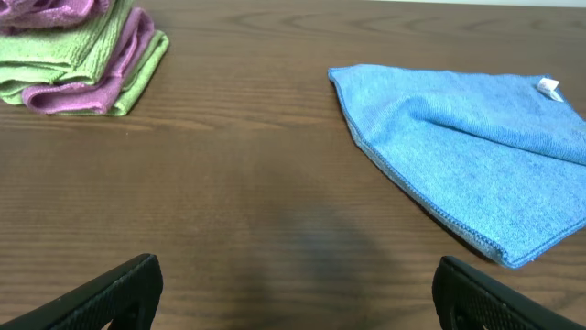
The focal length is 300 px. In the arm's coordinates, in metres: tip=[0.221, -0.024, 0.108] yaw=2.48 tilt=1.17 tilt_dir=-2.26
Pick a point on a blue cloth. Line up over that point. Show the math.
Blue cloth: at (474, 142)
Spot straight below the gripper: below the image
Error right in the image ~ 0.192 m
Error up in the image ~ 0.183 m
Image right, in the arm's axes = (cos(yaw), sin(yaw)) = (cos(2.48), sin(2.48)) = (-0.789, 0.614)
Image up, in the arm's axes = (-sin(yaw), cos(yaw)) = (-0.614, -0.789)
Move = error right * image right + error up * image up = 0.192 * (-0.789, 0.614) + 0.183 * (-0.614, -0.789) = (-0.264, -0.026) m
New position = tip + move = (0.221, -0.024) + (-0.264, -0.026) = (-0.043, -0.050) m
Distance to move = sqrt((-0.264)**2 + (-0.026)**2) = 0.265 m
Lined up to begin with (within 0.02 m)? 0.265 >= 0.02, so no
